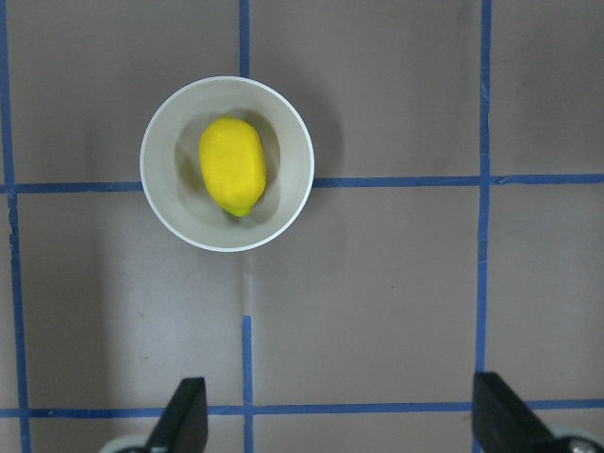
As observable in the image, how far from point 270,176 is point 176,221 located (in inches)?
4.14

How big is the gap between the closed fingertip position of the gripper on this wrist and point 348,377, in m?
0.325

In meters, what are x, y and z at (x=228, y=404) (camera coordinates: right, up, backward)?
(-0.080, -0.190, -0.469)

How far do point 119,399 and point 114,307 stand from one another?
0.330ft

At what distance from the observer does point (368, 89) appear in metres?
0.445

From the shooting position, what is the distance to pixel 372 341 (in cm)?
46.4

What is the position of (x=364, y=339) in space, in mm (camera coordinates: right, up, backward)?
(64, -119, -464)

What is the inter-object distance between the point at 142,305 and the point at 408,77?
0.361m

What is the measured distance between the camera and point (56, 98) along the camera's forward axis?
44.4cm

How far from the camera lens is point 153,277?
1.505ft

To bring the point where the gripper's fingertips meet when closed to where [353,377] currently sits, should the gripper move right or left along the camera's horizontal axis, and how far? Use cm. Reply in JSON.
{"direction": "right", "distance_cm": 4.1}

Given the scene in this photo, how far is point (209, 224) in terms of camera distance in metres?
0.429

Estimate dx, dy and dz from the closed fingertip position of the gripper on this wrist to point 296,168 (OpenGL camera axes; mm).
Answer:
(-18, 112, -250)

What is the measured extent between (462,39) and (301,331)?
13.44 inches

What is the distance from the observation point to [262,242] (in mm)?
389

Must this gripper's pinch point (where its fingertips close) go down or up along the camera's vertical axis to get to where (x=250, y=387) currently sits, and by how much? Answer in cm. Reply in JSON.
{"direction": "down", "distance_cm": 11.4}

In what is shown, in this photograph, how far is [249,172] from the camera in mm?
395

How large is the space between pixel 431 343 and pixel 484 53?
0.304 meters

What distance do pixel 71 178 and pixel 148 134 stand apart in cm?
13.1

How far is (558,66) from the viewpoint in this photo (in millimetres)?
443

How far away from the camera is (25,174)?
0.450 meters

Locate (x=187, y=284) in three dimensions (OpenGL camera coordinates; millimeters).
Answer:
(-122, -61, -460)
